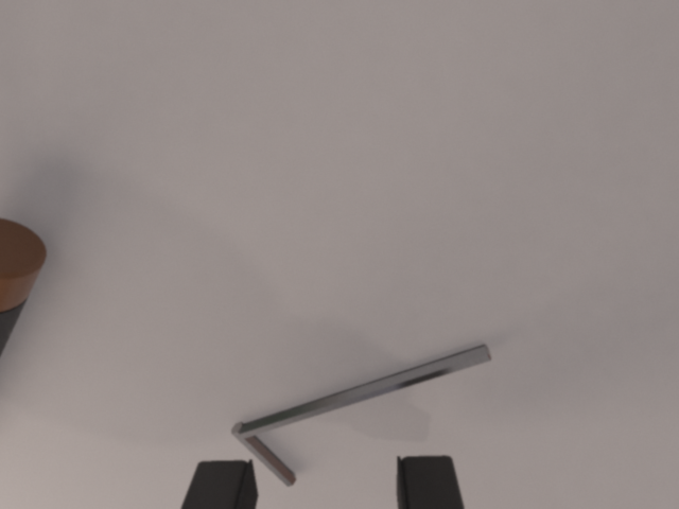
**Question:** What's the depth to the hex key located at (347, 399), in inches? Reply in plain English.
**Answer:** Roughly 4.6in from the viewpoint.

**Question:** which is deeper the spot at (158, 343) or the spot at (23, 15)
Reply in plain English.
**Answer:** That would be the spot at (158, 343).

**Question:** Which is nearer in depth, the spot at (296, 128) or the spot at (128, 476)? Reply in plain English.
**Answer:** The spot at (296, 128) is nearer the lens.

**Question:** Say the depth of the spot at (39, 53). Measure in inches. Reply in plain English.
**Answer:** That's 3.2in.

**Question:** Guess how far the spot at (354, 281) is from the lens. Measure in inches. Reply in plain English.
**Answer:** About 3.9in from the camera.

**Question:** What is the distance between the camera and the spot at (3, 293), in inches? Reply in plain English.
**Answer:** Roughly 3.8in from the viewpoint.

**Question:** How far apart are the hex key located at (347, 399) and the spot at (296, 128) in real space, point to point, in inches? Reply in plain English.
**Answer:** Roughly 2.8in in a straight line.

